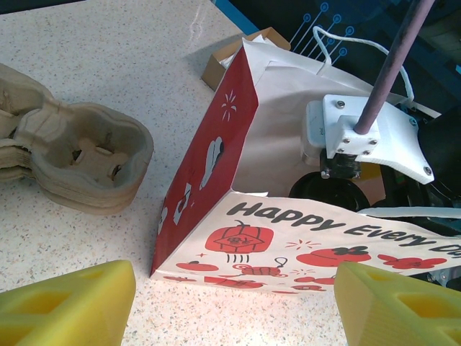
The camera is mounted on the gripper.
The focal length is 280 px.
The side of the gripper that the bag at [288, 238] is on is the right.
Distance from the claw tips to the lid at [331, 191] is estimated at 206 millimeters.
The distance between the camera and the bag at [288, 238] comes out to 179 millimeters.
